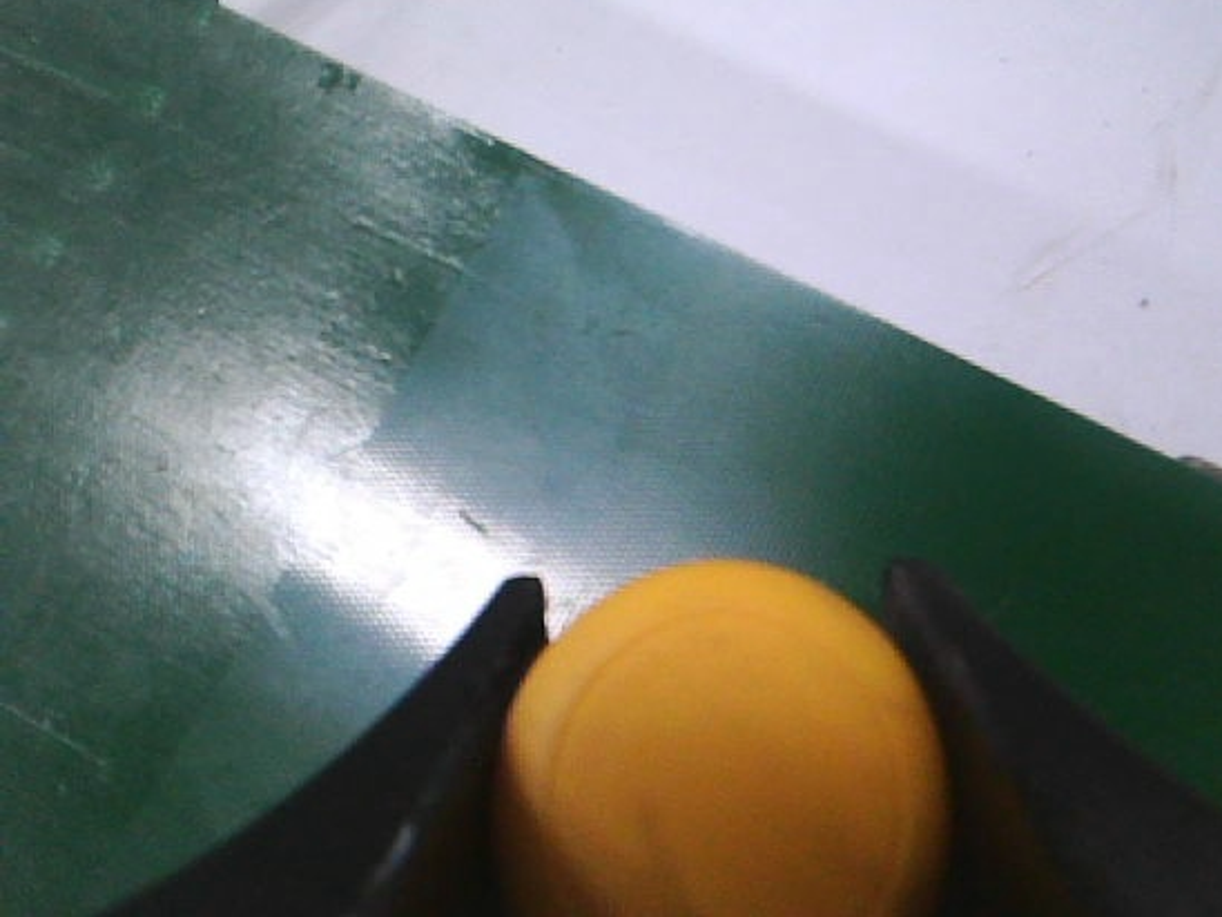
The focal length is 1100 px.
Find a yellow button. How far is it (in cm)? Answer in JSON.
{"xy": [721, 750], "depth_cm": 8.3}
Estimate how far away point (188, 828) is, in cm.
15.4
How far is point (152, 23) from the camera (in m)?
0.189
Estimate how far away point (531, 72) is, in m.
0.272
